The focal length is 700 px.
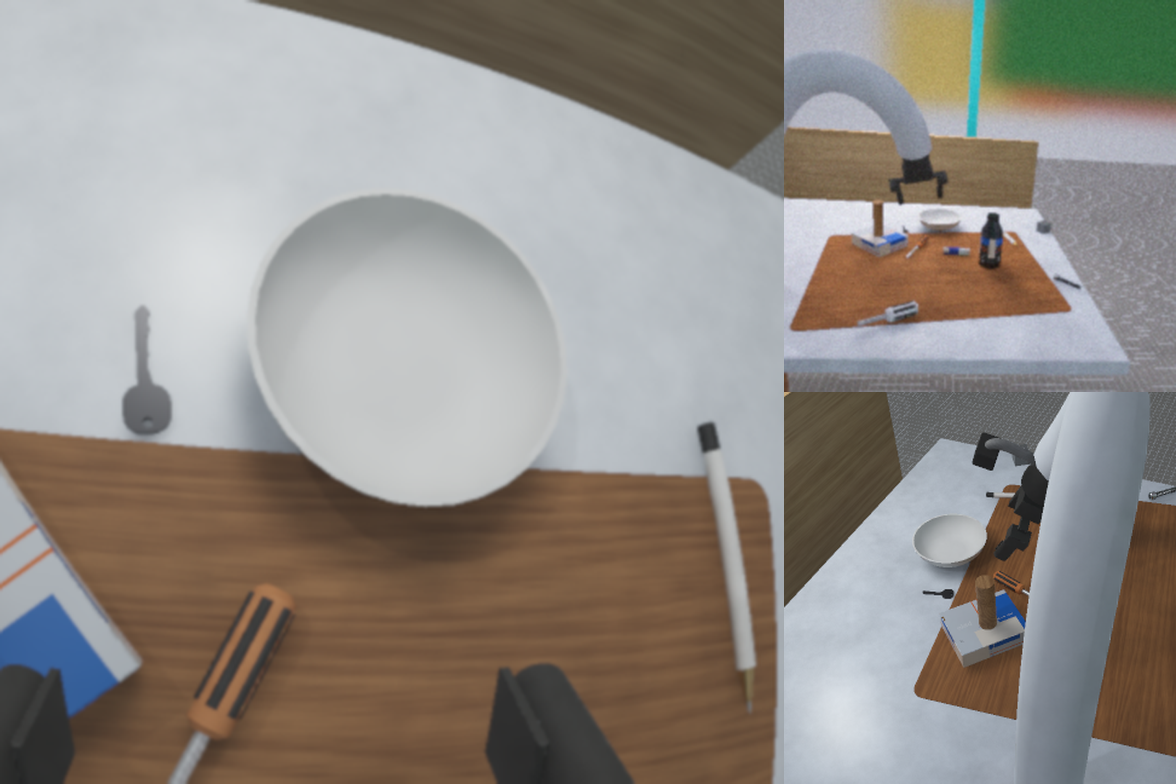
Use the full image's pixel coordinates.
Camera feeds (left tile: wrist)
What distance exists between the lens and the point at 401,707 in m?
0.25

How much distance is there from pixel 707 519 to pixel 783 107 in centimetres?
40.2

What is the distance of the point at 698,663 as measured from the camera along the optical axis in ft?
0.99

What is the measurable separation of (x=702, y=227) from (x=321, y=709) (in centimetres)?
34.0

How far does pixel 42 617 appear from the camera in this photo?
19.6cm

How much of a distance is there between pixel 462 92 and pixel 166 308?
20.7 centimetres

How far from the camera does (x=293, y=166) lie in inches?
12.31

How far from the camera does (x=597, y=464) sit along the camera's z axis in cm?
31.5

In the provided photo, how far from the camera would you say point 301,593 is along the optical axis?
254 mm

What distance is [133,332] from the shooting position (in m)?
0.27

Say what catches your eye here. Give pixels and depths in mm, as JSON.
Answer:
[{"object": "bowl", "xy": [405, 347], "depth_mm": 295}, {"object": "key", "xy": [144, 392], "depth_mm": 256}, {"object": "screwdriver", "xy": [236, 672], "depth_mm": 222}, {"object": "pen", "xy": [731, 556], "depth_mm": 314}]

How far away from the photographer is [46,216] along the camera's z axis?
0.27 metres

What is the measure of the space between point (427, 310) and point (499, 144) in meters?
0.12

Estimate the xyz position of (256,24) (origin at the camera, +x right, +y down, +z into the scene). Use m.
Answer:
(-0.068, -0.198, 0.336)

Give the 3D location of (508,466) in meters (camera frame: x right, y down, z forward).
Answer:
(0.045, 0.028, 0.263)
